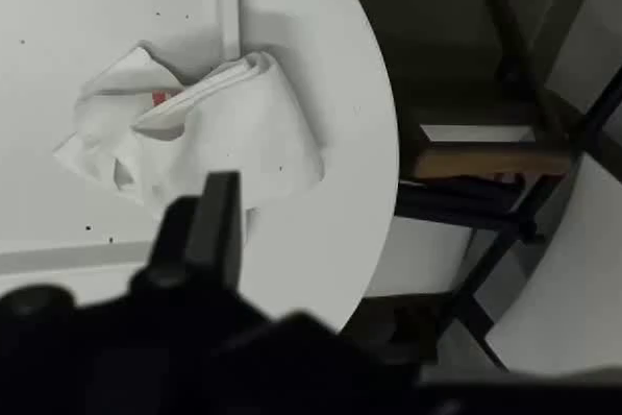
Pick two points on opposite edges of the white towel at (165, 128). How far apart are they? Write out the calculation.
True span ~ 19.3 cm
Opposite edges: (75, 125), (312, 135)
Span in the image = sqrt((312 - 75)**2 + (135 - 125)**2) = 237 px
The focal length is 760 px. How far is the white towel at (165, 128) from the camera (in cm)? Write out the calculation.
Distance = focal length * true span / span in the image = 760 * 19.3 / 237 = 61.9 cm
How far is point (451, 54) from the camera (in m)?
1.584
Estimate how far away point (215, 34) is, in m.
0.623
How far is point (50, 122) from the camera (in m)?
0.647
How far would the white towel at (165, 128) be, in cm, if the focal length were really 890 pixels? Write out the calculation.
Distance = focal length * true span / span in the image = 890 * 19.3 / 237 = 72.5 cm
